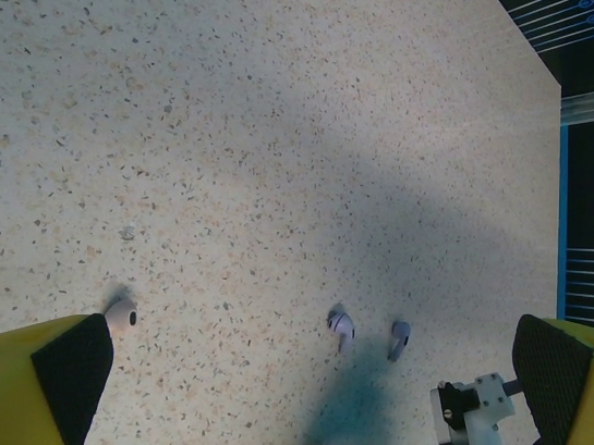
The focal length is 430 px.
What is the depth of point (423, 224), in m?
0.400
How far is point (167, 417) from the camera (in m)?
0.220
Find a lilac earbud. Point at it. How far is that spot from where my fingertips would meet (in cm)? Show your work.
Where the fingertips would meet: at (311, 338), depth ~ 9.3 cm
Lilac earbud: at (401, 328), depth ~ 35.1 cm
Ahead = object depth - fingertip depth = 35.1 - 9.3 = 25.8 cm
Right of the fingertips ~ 7.8 cm
Down from the fingertips ~ 8.6 cm
Distance = sqrt(ahead**2 + right**2 + down**2) = sqrt(25.8**2 + 7.8**2 + 8.6**2) = 28.3 cm
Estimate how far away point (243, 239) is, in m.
0.262
